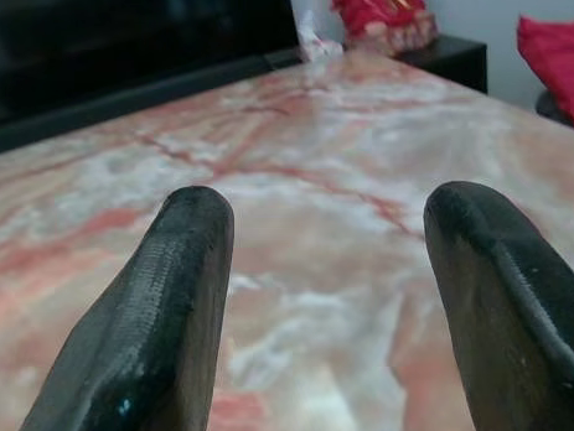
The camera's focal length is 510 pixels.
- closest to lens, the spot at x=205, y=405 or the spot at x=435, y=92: the spot at x=205, y=405
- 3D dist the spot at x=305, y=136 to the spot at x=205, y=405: 47.8 cm
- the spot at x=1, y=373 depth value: 32.1 cm
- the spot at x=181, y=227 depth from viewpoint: 8.2 cm
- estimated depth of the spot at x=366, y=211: 38.4 cm
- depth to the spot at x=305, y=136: 54.2 cm
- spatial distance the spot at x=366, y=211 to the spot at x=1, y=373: 26.6 cm
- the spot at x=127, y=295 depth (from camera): 6.6 cm
